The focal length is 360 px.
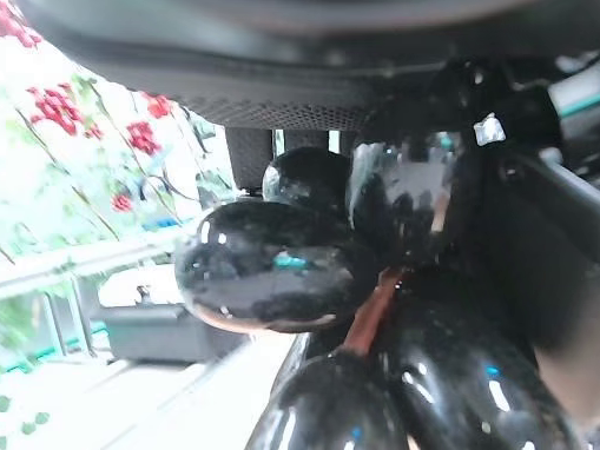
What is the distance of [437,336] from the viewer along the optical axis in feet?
0.206

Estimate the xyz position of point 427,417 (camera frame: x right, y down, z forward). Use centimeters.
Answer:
(2.1, 3.2, 5.8)

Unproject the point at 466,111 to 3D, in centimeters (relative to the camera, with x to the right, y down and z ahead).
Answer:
(2.9, -2.0, 6.2)

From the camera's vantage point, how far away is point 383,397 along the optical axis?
59 mm

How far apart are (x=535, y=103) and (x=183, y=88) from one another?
0.196ft

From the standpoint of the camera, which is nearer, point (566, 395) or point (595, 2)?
point (595, 2)

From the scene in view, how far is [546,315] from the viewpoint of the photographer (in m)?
0.067

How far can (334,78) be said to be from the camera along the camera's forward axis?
6.0cm

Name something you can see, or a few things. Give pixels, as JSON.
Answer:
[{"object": "glossy grapes", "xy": [402, 331]}]

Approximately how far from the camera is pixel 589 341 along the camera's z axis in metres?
0.061

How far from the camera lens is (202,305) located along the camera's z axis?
0.214 ft

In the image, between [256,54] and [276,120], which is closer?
[256,54]

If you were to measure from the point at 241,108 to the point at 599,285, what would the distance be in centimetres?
7.1

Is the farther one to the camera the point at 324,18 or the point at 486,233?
the point at 486,233

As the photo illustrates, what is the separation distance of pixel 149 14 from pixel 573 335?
8.7 cm

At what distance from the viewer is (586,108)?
56 mm

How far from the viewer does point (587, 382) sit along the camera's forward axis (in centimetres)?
6.5
